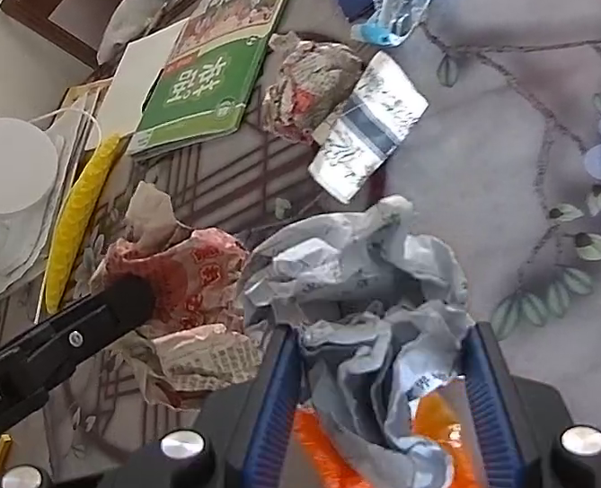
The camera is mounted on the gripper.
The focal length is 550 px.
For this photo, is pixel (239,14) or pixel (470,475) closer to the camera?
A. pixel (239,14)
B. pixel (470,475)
B
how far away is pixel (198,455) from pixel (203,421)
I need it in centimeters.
1.3cm.
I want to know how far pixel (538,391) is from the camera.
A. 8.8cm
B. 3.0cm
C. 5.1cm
A
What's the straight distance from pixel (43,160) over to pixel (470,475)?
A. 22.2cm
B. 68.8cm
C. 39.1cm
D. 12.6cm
B
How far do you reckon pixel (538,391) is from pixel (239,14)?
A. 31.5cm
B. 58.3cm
B
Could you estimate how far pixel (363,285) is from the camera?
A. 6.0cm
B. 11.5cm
B
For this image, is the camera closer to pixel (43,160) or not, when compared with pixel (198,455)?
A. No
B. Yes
A
